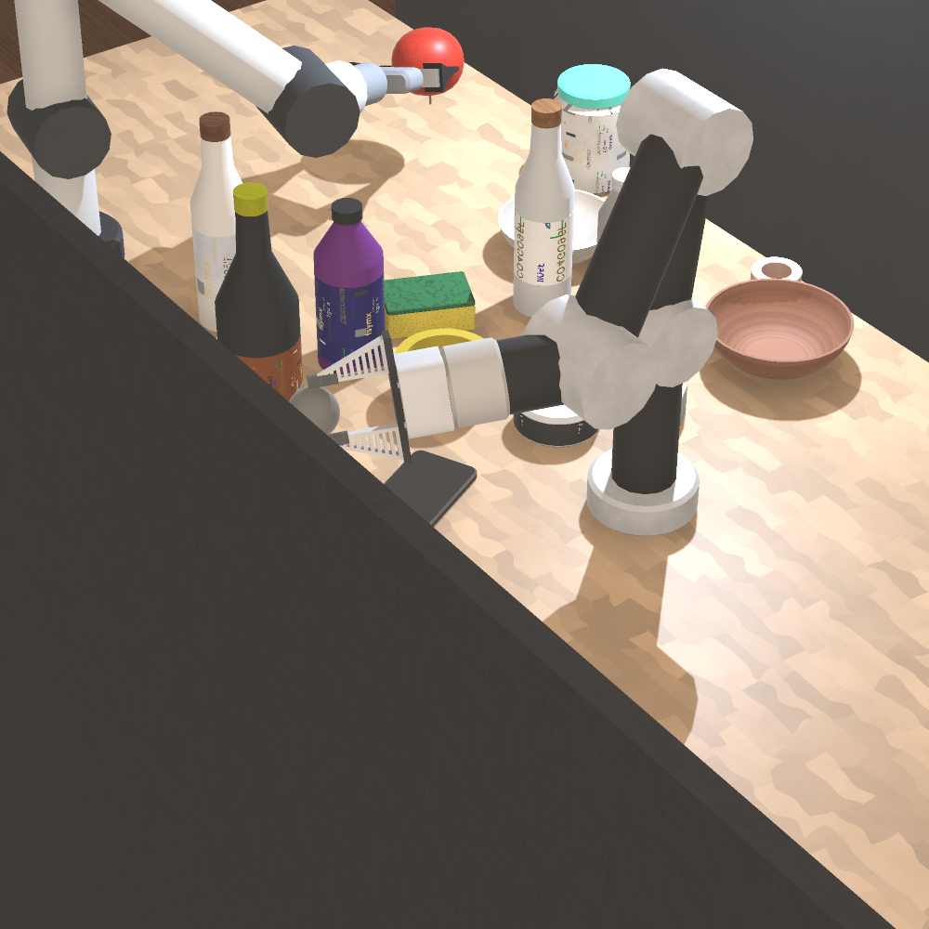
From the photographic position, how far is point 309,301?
2.512 m

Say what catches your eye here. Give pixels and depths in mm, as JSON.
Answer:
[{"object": "ball", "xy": [318, 407], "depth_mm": 1903}, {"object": "bottle", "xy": [543, 215], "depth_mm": 2413}]

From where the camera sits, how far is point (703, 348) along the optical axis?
6.925ft

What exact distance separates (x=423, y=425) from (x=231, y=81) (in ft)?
2.080

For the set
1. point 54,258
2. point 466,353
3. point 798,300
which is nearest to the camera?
point 54,258

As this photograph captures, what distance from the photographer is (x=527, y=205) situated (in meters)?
2.413

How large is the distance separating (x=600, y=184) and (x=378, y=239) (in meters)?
0.259

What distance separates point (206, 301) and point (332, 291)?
17.0 centimetres

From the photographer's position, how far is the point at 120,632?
1.863 meters

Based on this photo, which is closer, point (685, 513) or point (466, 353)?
point (466, 353)

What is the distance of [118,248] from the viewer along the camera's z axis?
2547 mm

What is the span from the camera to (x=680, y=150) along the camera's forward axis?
197.0 cm

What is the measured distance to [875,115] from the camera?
2.509 meters

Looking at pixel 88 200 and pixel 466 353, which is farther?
pixel 88 200

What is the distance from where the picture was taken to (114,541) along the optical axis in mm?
1800

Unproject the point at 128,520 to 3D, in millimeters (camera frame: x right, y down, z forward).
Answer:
(-245, 41, 1760)

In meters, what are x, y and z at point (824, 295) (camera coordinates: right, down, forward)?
(0.365, -0.171, 2.442)

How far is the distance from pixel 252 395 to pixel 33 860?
93.2 cm
